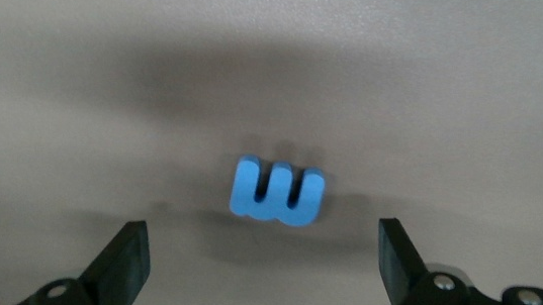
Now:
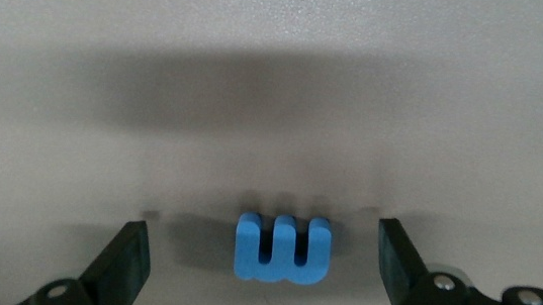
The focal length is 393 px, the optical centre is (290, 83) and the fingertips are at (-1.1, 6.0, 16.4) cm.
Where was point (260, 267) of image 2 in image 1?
[254, 205]
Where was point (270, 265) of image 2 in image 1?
[264, 204]
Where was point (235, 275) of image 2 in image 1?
[230, 211]
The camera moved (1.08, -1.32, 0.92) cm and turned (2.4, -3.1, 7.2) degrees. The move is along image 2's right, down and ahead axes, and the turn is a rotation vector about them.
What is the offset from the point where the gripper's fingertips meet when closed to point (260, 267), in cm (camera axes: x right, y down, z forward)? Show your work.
In image 1: (254, 205)
Lens distortion: small
Without the rotation = (254, 205) rotated by (-2.4, 3.1, -7.2) degrees = (292, 225)
Parallax in y = 225 − 267 = -42 px
Pixels from centre = 225 − 83 = 142 px
Depth = (focal length × move down − pixels from centre × move ahead) ÷ parallax = (393 × (-1.32) − 142 × 0.92) ÷ (-42) = (-518.76 − 130.64) ÷ (-42) = -649.4 ÷ (-42) = 15.5 cm
Right of the camera = (x − centre x) × depth ÷ focal length = (260 − 290) × 15.5 ÷ 393 = -1.2 cm
Down from the camera = (y − centre y) × depth ÷ focal length = (267 − 83) × 15.5 ÷ 393 = 7.3 cm
Offset = (right, down, depth) − fingertips = (-1.2, 7.3, 15.5) − (-1.1, 6.0, 16.4) = (-0.1, 1.3, -0.9) cm
Between the fingers? maybe
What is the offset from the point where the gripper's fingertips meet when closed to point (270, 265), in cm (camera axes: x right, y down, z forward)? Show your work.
In image 1: (264, 204)
Lens distortion: small
Without the rotation = (264, 204) rotated by (-2.4, 3.1, -7.2) degrees = (302, 223)
Parallax in y = 223 − 265 = -42 px
Pixels from centre = 223 − 83 = 140 px
Depth = (focal length × move down − pixels from centre × move ahead) ÷ parallax = (393 × (-1.32) − 140 × 0.92) ÷ (-42) = (-518.76 − 128.8) ÷ (-42) = -647.56 ÷ (-42) = 15.4 cm
Right of the camera = (x − centre x) × depth ÷ focal length = (270 − 290) × 15.4 ÷ 393 = -0.8 cm
Down from the camera = (y − centre y) × depth ÷ focal length = (265 − 83) × 15.4 ÷ 393 = 7.1 cm
Offset = (right, down, depth) − fingertips = (-0.8, 7.1, 15.4) − (-1.1, 6.0, 16.4) = (0.3, 1.1, -1.0) cm
Between the fingers? maybe
